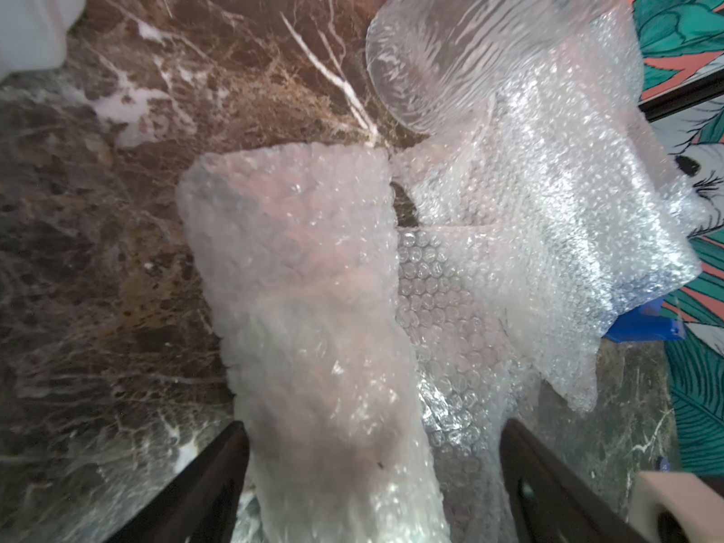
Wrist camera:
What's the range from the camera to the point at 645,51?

~44.3 cm.

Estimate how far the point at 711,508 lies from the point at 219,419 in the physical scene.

~16.4 cm.

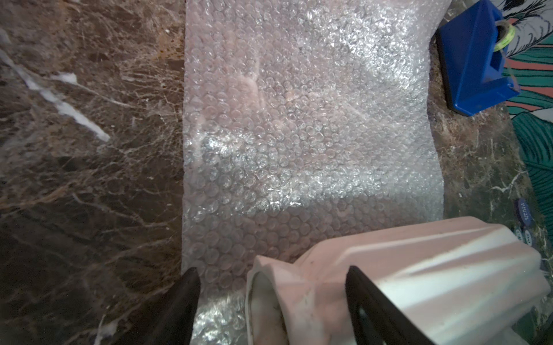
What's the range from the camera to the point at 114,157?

~12.2 cm.

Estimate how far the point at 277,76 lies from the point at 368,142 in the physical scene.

~12.0 cm.

